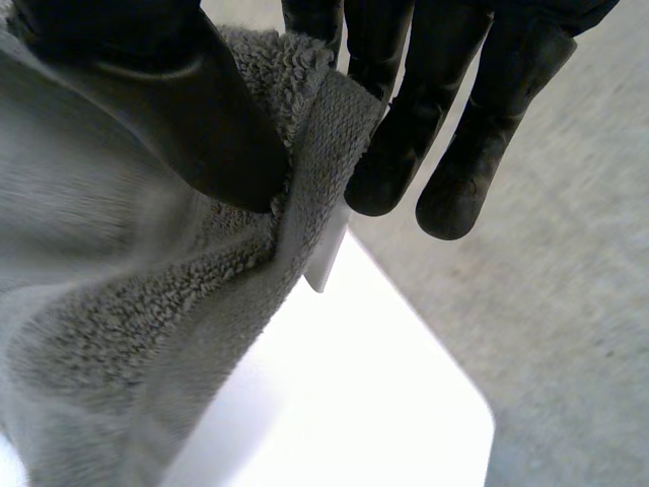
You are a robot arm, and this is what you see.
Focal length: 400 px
Do you think pixel <485, 388> or pixel <572, 60> is closer to the camera?
A. pixel <572, 60>
B. pixel <485, 388>
A. pixel <572, 60>
Compute the depth of pixel <548, 206> in camera coordinates.
A. 29.5 centimeters
B. 60.0 centimeters
B. 60.0 centimeters
Depth of pixel <500, 321> from the viewer?
A. 66.9 centimeters
B. 46.8 centimeters
A. 66.9 centimeters
How far is pixel <485, 388> located from pixel <548, 206>?
A. 122.8 centimeters
B. 33.4 centimeters
C. 64.1 centimeters
B. 33.4 centimeters
distance camera pixel <470, 420>
A. 33.9 centimeters
B. 117.0 centimeters
C. 62.9 centimeters
C. 62.9 centimeters
Pixel <514, 465> — depth?
A. 35.8 centimeters
B. 70.7 centimeters
B. 70.7 centimeters
